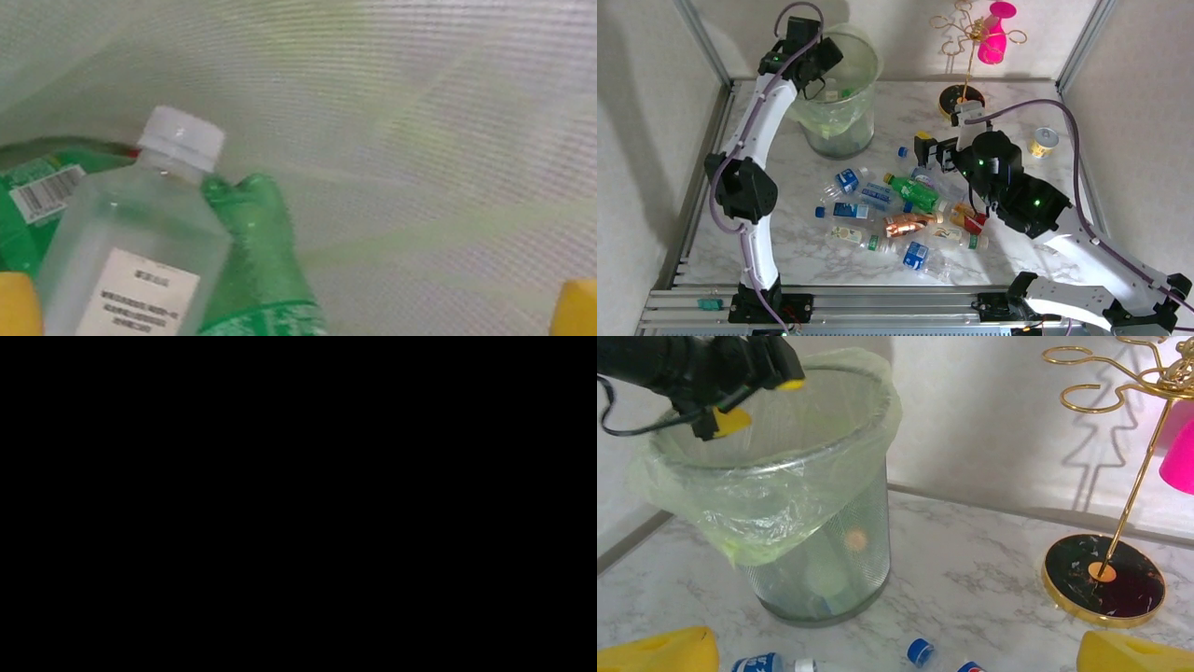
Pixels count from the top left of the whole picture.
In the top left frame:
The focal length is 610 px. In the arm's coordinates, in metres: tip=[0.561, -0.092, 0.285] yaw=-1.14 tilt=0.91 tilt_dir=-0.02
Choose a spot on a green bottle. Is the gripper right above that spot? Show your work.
Green bottle: pixel (264, 283)
Spot straight below the gripper: (111, 295)
Error right in the picture ≈ 0.068 m
Error up in the picture ≈ 0.005 m
Picture right, in the arm's axes = (cos(yaw), sin(yaw)) = (cos(-1.14), sin(-1.14)) = (0.418, -0.909)
Picture up, in the arm's axes = (-sin(yaw), cos(yaw)) = (0.909, 0.418)
Move = error right × picture right + error up × picture up = 0.068 × (0.418, -0.909) + 0.005 × (0.909, 0.418) = (0.033, -0.060) m
Goal = tip + move = (0.561, -0.092) + (0.033, -0.060) = (0.594, -0.152) m
Distance to move = √(0.033² + (-0.060)²) = 0.068 m
Lined up (within 0.02 m)? 0.068 ≥ 0.02, so no
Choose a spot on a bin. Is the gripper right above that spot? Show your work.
Bin: pixel (447, 58)
Spot straight below the gripper: (111, 295)
Error right in the picture ≈ 0.071 m
Error up in the picture ≈ 0.068 m
Picture right, in the arm's axes = (cos(yaw), sin(yaw)) = (cos(-1.14), sin(-1.14)) = (0.418, -0.909)
Picture up, in the arm's axes = (-sin(yaw), cos(yaw)) = (0.909, 0.418)
Move = error right × picture right + error up × picture up = 0.071 × (0.418, -0.909) + 0.068 × (0.909, 0.418) = (0.091, -0.036) m
Goal = tip + move = (0.561, -0.092) + (0.091, -0.036) = (0.652, -0.128) m
Distance to move = √(0.091² + (-0.036)²) = 0.098 m
Lined up (within 0.02 m)? 0.098 ≥ 0.02, so no
